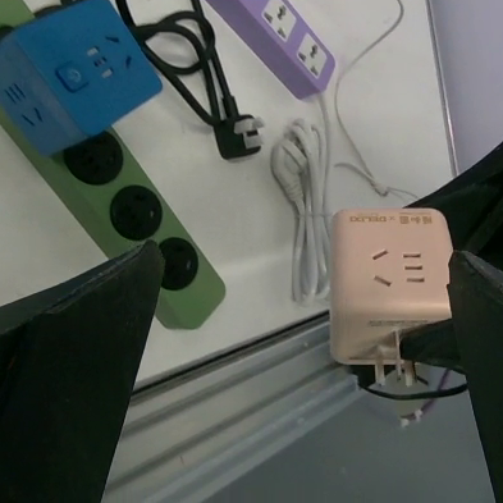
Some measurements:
- how wide the blue plug at (71, 71) is? In centimetres, please. Answer in JSON.
- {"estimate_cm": 7.9}
- How far is the blue plug at (71, 71) from me, looking through this camera? In centimetres, please. Answer in JSON.
- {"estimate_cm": 24.6}
